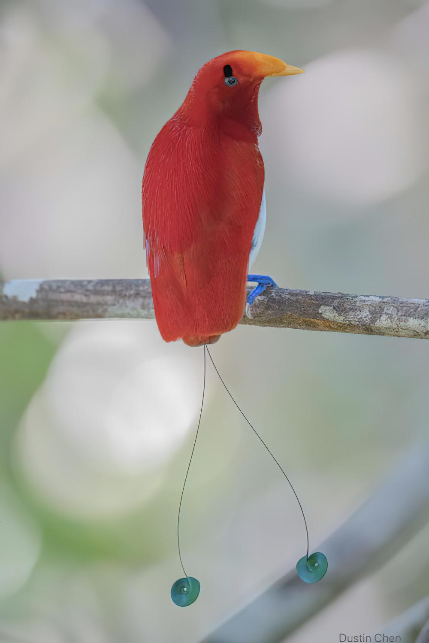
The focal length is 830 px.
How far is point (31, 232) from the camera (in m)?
0.541
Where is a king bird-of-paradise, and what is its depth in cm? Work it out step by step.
Location: (211, 224)
Edge pixels: (196, 598), (211, 62)
Span in pixels = sqrt((211 - 196)^2 + (598 - 62)^2) = 536 px
Real span ≈ 26.5 cm
Distance from the camera = focal length * real span / span in pixels = 830 * 26.5 / 536 = 41.0 cm
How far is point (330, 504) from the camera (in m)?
0.511
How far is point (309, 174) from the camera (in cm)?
57.4
